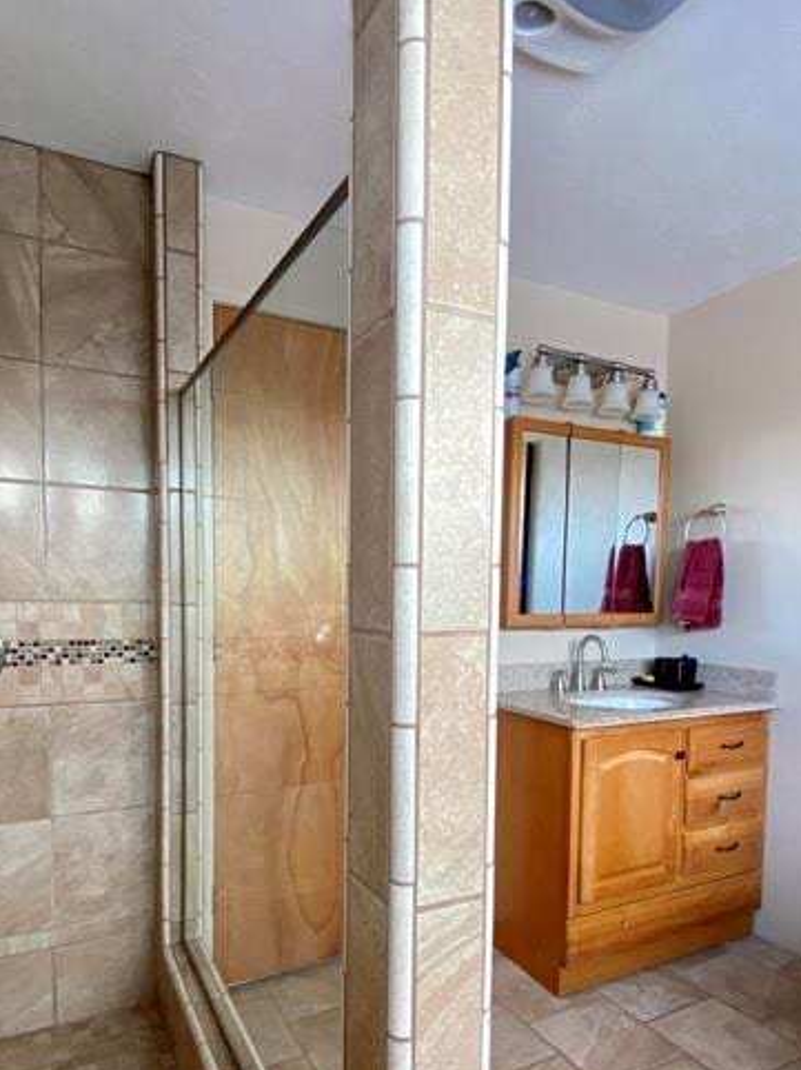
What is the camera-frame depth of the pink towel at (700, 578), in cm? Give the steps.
Opposite edges: (702, 538), (697, 630)
Real size parallel to the image plane ≈ 34.1 cm
Size in pixels = √((702 - 697)² + (630 - 538)²) = 92 px
Focal length ≈ 710 px
Distance from the camera = focal length × real size / size in pixels = 710 × 34.1 / 92 = 263.2 cm
